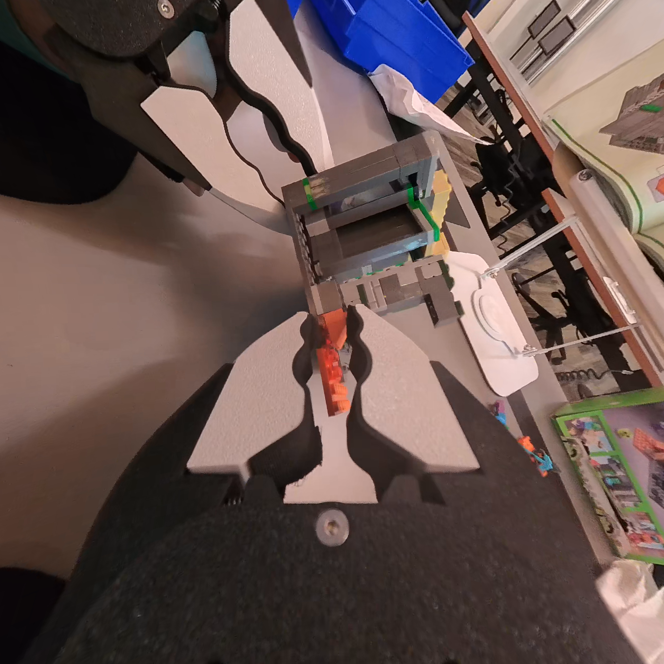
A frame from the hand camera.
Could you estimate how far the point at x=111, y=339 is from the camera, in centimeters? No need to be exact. 17 centimeters
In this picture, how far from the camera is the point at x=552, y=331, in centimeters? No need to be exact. 203 centimeters
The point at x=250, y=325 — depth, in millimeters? 217 millimeters
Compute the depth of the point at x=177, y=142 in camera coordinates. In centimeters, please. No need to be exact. 13 centimeters
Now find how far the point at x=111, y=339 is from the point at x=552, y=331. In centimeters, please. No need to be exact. 254 centimeters
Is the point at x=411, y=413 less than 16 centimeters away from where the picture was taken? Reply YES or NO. YES
